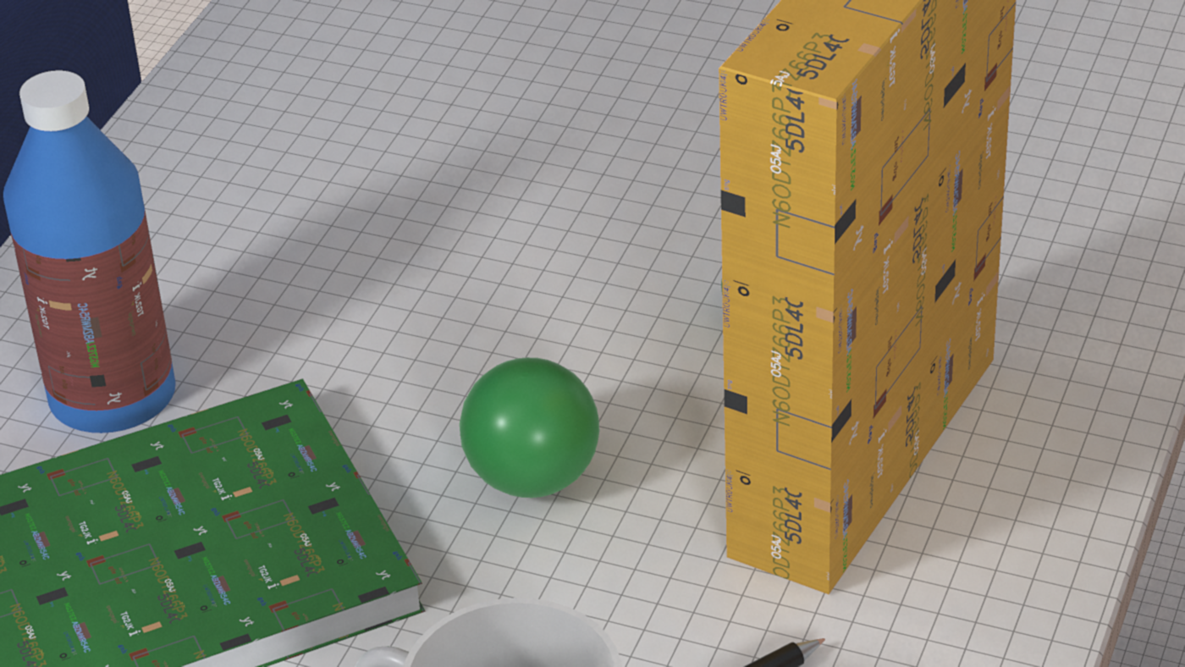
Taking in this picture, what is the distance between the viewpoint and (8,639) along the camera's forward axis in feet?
4.252

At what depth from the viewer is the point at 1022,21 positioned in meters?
1.673

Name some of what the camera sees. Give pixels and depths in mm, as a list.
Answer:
- box [854,261]: 1218 mm

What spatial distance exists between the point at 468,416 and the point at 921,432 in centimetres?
21.6

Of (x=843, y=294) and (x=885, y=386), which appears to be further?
(x=885, y=386)

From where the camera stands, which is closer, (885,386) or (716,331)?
(885,386)

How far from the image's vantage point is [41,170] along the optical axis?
134.2 centimetres

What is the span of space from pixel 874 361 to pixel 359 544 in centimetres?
25.4

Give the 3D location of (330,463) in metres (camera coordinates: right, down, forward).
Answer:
(-0.125, 0.062, 1.377)

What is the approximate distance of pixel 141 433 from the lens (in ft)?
4.591

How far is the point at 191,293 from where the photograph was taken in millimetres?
1512

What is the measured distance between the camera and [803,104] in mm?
1153

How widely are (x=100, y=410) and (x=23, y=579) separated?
0.402 feet

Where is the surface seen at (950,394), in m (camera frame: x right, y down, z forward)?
(0.174, 0.030, 1.397)

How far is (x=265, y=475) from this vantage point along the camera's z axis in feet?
4.504

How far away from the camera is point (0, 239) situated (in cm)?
193.2

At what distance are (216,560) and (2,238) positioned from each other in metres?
0.666

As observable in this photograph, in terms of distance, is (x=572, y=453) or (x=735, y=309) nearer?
(x=735, y=309)
